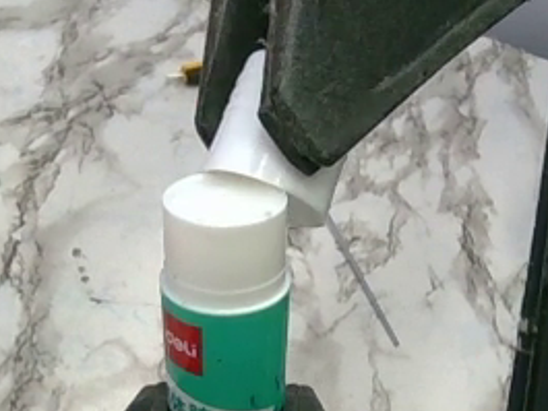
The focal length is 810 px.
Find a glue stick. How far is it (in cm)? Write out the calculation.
Location: (226, 281)
Edges: (168, 378), (284, 378)
Apparent span = 284 - 168 = 116 px
Actual span: about 1.8 cm
Distance = focal length * actual span / apparent span = 810 * 1.8 / 116 = 12.6 cm
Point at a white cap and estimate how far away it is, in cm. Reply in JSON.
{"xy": [245, 149], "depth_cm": 11.6}
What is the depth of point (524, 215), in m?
0.586
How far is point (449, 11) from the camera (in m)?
0.122
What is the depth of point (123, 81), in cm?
58.1
